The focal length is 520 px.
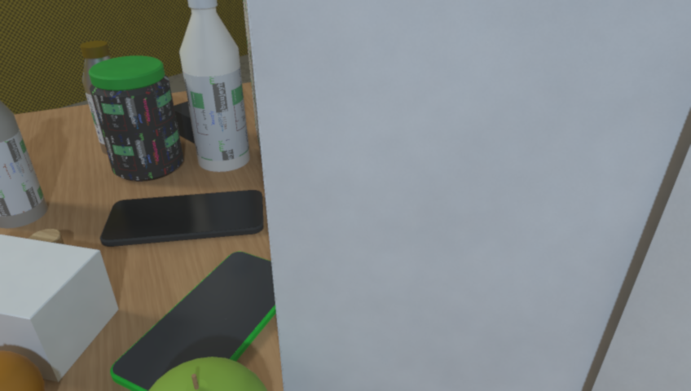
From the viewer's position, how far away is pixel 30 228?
534mm

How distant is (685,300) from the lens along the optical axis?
217 mm

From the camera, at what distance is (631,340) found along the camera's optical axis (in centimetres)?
24.1

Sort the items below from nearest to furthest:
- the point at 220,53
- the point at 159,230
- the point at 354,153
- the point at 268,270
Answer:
the point at 354,153 → the point at 268,270 → the point at 159,230 → the point at 220,53

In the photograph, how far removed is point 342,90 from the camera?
0.215 meters

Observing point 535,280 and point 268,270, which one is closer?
point 535,280

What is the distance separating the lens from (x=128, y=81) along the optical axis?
548mm

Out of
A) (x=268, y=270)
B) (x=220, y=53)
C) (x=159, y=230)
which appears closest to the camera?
(x=268, y=270)

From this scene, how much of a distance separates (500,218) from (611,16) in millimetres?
92

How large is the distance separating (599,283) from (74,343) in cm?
35.9

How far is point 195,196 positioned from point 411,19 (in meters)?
0.427

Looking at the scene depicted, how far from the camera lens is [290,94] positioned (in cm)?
22.1

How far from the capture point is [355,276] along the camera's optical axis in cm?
26.8

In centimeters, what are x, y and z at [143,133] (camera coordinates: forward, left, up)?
(57.9, 22.6, 7.0)

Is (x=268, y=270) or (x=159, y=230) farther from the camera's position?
(x=159, y=230)

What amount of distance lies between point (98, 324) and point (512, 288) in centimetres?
32.6

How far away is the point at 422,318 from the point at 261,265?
0.232 metres

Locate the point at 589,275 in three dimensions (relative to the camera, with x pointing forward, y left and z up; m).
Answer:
(0.239, -0.113, -0.037)

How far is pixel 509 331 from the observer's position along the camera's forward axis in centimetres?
26.7

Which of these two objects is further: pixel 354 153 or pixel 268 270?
pixel 268 270

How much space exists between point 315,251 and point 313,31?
0.111 meters

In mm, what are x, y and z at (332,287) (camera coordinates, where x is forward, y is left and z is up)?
(275, 7, -49)

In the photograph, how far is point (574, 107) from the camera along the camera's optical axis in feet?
0.655
